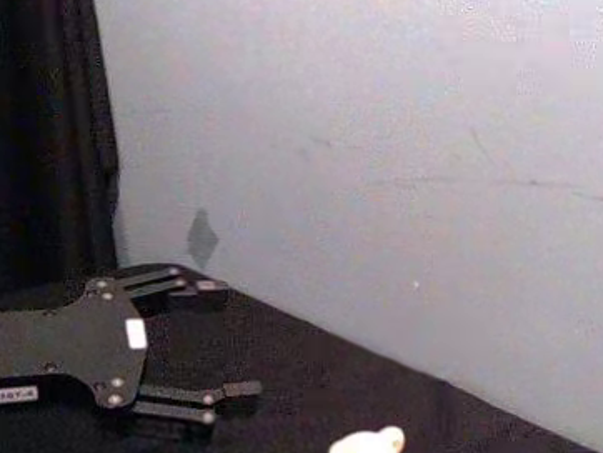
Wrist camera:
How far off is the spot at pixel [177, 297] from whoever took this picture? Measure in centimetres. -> The camera is 36.9 cm from the spot at pixel [177, 297].
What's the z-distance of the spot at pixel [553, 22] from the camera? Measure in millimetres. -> Maybe 428 mm.
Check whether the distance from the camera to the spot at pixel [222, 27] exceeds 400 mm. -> Yes.
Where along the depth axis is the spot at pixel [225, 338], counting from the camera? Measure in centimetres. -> I'd estimate 63.7 cm.
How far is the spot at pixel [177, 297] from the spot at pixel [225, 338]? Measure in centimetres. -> Roughly 27.7 cm.
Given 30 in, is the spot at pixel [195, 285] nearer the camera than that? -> Yes.
